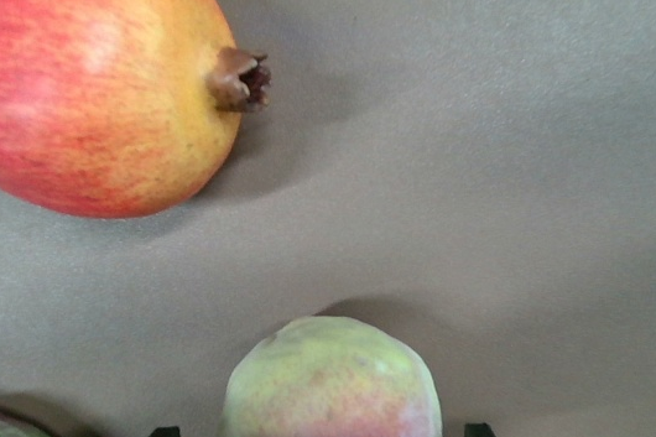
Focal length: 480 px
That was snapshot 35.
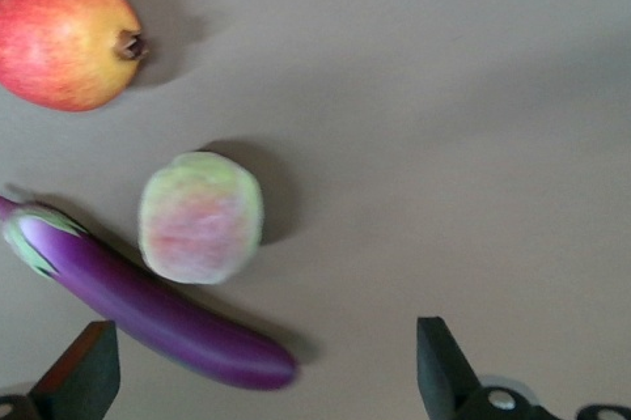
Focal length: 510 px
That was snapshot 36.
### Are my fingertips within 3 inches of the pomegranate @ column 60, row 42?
no

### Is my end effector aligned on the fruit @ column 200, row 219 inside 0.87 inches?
no

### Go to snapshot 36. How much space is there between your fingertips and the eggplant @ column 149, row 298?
roughly 7.7 inches

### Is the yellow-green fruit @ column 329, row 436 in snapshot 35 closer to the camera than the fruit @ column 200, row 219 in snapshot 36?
yes

